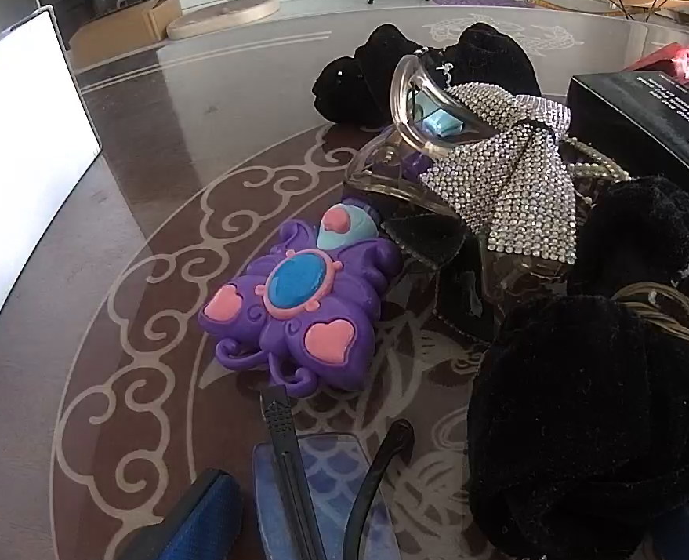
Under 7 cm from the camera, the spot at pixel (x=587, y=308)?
No.
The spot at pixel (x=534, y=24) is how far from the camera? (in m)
Roughly 0.317 m.
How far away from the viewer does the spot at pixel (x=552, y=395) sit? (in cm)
Roughly 7.9 cm.
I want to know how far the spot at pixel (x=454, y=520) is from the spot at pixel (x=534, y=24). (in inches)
Roughly 14.0 in.
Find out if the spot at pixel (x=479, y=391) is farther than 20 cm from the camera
No.
